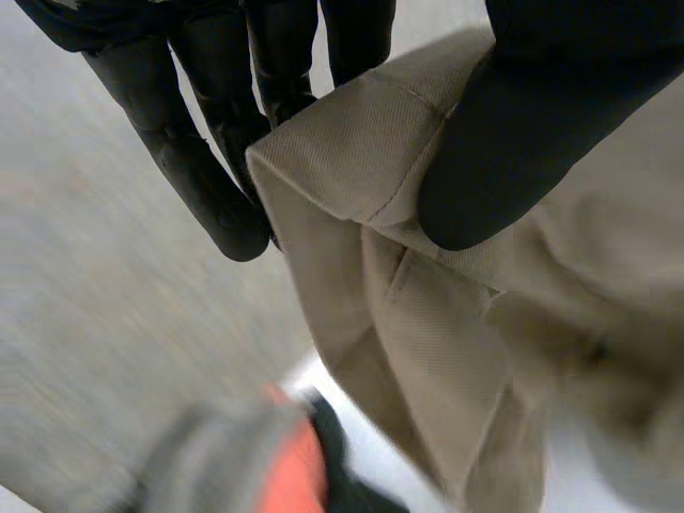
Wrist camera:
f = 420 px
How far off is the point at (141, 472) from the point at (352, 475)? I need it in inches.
Approx. 7.5 inches.

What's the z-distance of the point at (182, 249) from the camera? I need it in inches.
Approx. 22.8 inches.

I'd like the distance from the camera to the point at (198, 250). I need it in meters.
Approx. 0.588 meters.

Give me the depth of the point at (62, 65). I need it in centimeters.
Approx. 51.3 centimeters.

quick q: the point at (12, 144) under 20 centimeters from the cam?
No.

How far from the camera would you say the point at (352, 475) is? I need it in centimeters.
Approx. 36.5 centimeters.

